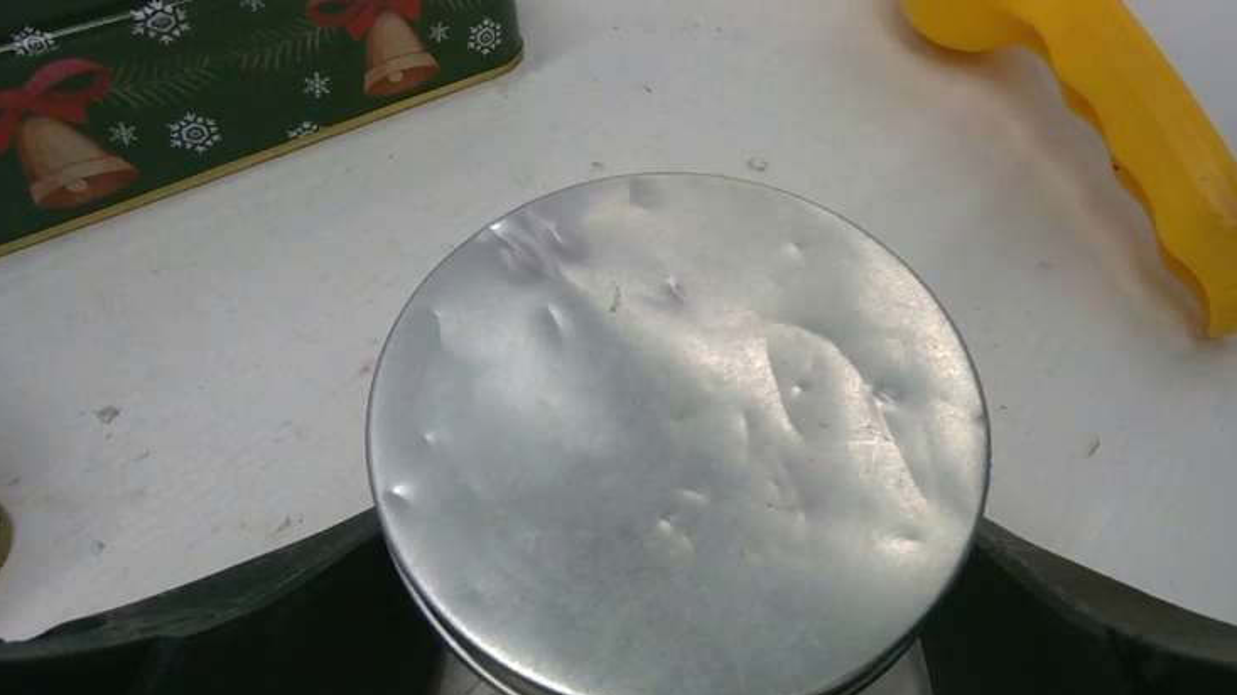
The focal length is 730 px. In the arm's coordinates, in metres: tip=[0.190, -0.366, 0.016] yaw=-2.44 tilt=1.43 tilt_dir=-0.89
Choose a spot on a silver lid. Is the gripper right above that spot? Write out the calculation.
Silver lid: at (677, 429)
Going straight down, the gripper lands at: (681, 496)
Offset right in the image ≈ -0.004 m
Offset up in the image ≈ -0.015 m, after correcting for the viewing angle (in raw pixels, the point is above the landing spot)
Image right, in the arm's axes = (cos(yaw), sin(yaw)) = (cos(-2.44), sin(-2.44)) = (-0.764, -0.645)
Image up, in the arm's axes = (-sin(yaw), cos(yaw)) = (0.645, -0.764)
Move = offset right × image right + offset up × image up = -0.004 × (-0.764, -0.645) + (-0.015) × (0.645, -0.764) = (-0.007, 0.014) m
New position = tip + move = (0.190, -0.366) + (-0.007, 0.014) = (0.183, -0.352) m
Length of the move = √((-0.007)² + 0.014²) = 0.016 m
Lined up (within 0.02 m)? 0.016 < 0.02, so yes
